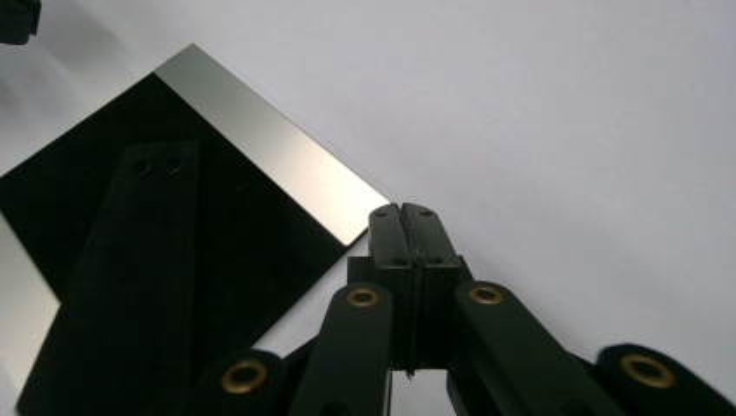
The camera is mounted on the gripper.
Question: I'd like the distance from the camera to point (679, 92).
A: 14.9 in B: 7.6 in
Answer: B

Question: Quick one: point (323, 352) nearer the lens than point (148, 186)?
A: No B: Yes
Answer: B

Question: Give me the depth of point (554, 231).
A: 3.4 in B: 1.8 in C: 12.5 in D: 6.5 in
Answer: D

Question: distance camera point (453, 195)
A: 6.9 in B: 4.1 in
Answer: A

